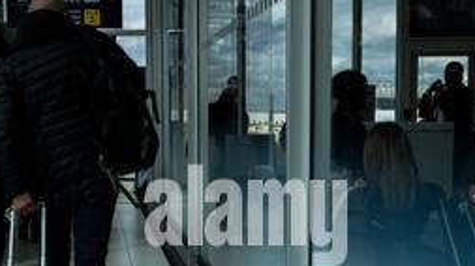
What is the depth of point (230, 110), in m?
5.094
